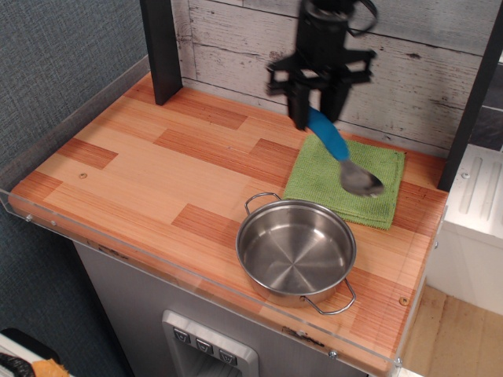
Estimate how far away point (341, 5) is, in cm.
37.8
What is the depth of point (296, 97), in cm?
42.8
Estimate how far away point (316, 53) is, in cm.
40.7
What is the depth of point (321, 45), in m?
0.40
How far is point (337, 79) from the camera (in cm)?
43.5
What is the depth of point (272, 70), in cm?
41.1
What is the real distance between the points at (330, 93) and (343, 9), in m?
0.09
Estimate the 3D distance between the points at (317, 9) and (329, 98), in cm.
9.2
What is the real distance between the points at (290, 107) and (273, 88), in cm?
4.3
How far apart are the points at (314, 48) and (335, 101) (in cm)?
6.1
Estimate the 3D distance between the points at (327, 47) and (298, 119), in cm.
7.2
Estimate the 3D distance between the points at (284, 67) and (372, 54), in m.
0.09
